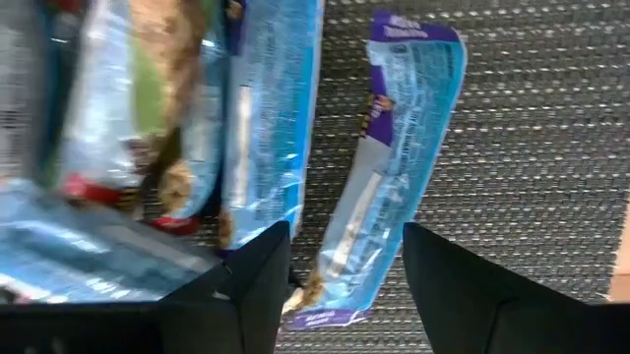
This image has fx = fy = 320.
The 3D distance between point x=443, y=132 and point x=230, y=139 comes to 7.5 centimeters.
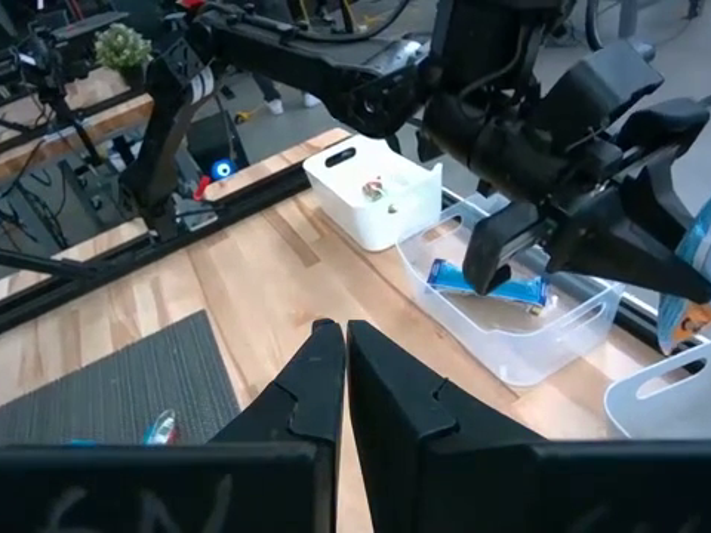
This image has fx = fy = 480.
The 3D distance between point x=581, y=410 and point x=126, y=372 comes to 50.2 centimeters.
